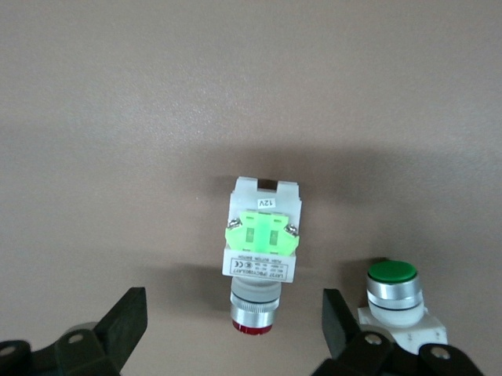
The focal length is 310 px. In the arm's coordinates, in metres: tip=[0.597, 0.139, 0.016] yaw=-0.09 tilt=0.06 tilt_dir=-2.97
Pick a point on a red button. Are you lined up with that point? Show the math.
Red button: at (262, 249)
Spot straight below the gripper: (234, 306)
Gap right in the image ≈ 0.015 m
Gap up in the image ≈ 0.032 m
Image right, in the arm's axes = (cos(yaw), sin(yaw)) = (cos(-0.09), sin(-0.09)) = (0.996, -0.090)
Image up, in the arm's axes = (-sin(yaw), cos(yaw)) = (0.090, 0.996)
Move = gap right × image right + gap up × image up = 0.015 × (0.996, -0.090) + 0.032 × (0.090, 0.996) = (0.018, 0.031) m
Target = tip + move = (0.597, 0.139) + (0.018, 0.031) = (0.615, 0.170) m
Distance to move = √(0.018² + 0.031²) = 0.036 m
Lined up (within 0.02 m)? 0.036 ≥ 0.02, so no
